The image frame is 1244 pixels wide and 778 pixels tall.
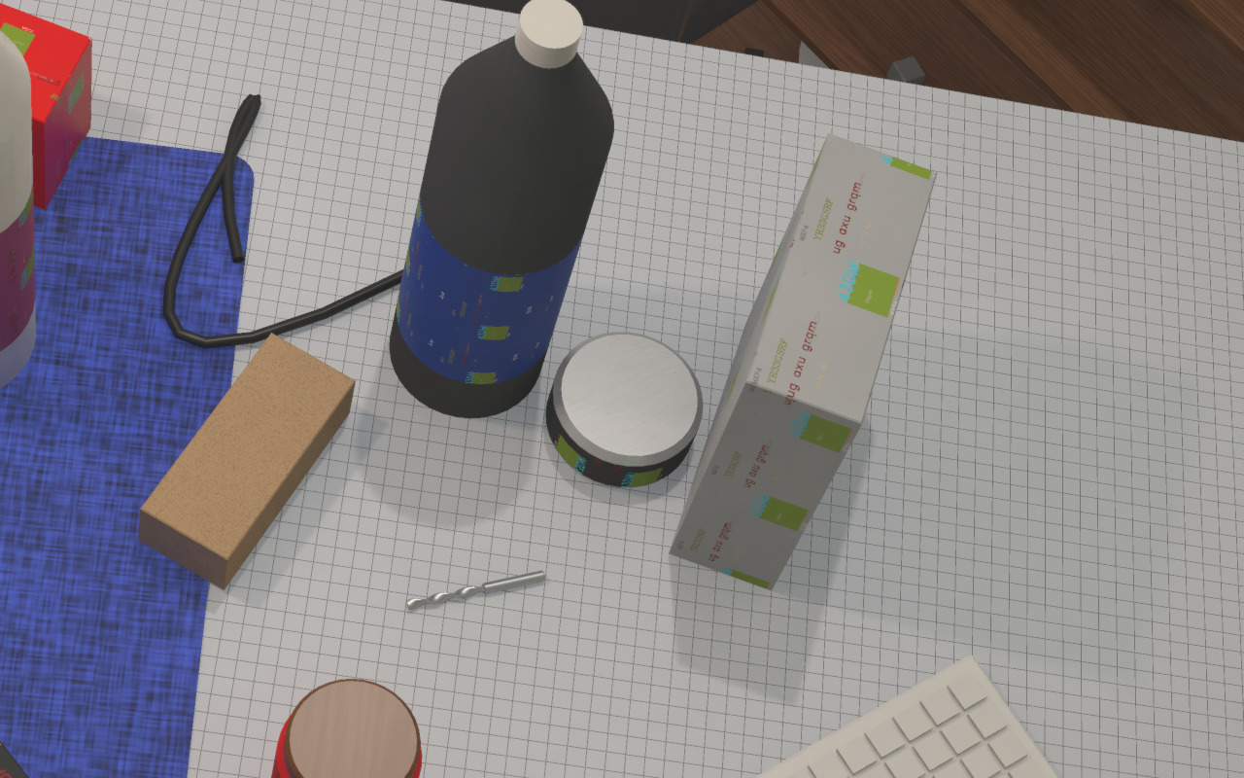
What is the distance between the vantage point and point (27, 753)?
1355 millimetres

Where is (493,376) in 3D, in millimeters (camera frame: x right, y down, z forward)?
(-70, -7, 1457)

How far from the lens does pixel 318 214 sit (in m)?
1.543

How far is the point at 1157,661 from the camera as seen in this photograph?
1.500 m

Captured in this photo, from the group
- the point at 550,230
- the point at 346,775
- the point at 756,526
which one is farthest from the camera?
the point at 756,526

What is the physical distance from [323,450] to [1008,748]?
406 millimetres

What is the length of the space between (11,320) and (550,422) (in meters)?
0.299

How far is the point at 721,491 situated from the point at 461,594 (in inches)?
6.07

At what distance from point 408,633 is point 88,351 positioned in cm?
24.0

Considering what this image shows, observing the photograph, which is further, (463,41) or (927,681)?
(463,41)

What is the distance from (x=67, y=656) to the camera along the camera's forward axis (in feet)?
4.539

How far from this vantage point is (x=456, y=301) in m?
1.394

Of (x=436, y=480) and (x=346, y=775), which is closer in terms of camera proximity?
(x=346, y=775)

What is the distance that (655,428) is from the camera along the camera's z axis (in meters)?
1.474

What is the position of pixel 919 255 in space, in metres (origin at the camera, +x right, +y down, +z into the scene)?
(0.179, -0.080, 1.606)

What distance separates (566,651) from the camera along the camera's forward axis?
143.8 cm

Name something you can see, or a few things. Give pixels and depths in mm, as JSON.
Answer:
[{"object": "box", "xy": [805, 362], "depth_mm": 1319}]

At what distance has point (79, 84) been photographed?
1477mm
